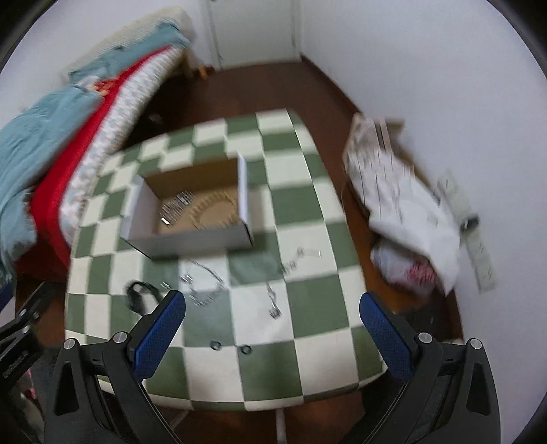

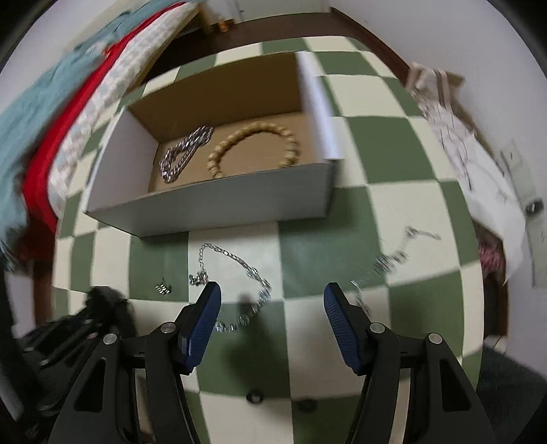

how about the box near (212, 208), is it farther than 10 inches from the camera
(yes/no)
No
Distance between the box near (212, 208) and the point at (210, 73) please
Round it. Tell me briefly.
Just about 5 inches.
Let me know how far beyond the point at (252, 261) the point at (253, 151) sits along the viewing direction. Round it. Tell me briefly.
Something like 1 inch.
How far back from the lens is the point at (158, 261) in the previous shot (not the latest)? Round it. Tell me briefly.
12 inches, roughly.
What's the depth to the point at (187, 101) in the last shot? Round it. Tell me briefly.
That's 6 inches.
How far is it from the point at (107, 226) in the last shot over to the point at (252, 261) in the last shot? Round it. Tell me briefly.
Looks like 7 inches.
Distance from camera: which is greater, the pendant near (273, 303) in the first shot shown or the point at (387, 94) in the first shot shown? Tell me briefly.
Farther: the point at (387, 94) in the first shot shown
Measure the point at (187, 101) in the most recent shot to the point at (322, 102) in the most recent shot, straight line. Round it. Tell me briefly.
I'd say 5 inches.
